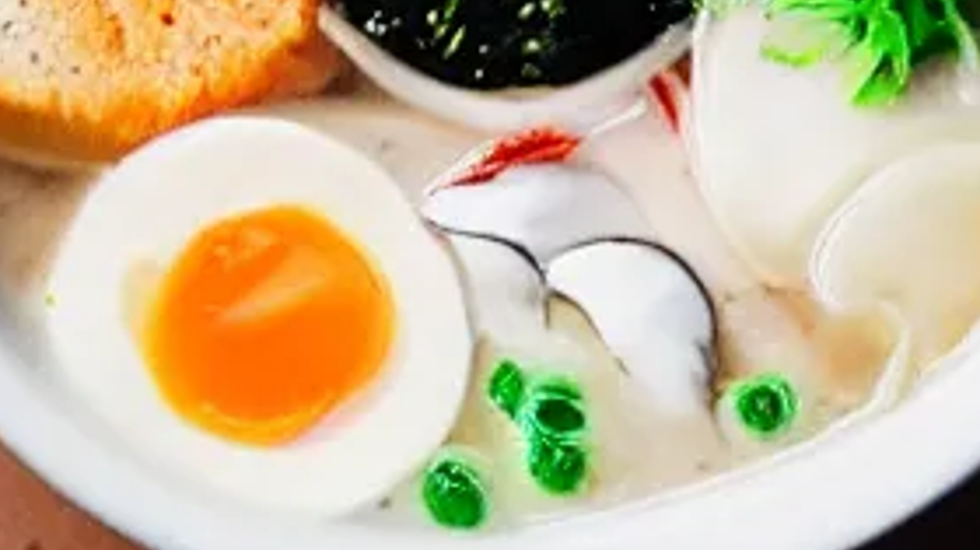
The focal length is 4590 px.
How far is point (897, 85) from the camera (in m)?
0.513
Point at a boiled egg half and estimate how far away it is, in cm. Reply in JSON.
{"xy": [264, 317], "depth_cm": 52.0}
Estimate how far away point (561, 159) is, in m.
0.519
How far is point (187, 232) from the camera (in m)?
0.517
